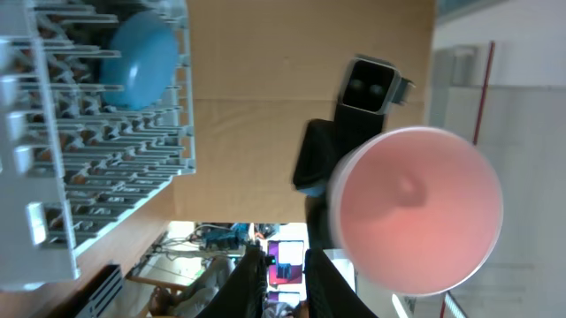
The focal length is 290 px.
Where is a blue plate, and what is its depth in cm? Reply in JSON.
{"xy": [144, 40], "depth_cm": 49.4}
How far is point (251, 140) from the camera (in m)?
0.883
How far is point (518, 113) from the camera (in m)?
2.661
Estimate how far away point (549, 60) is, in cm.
228.1
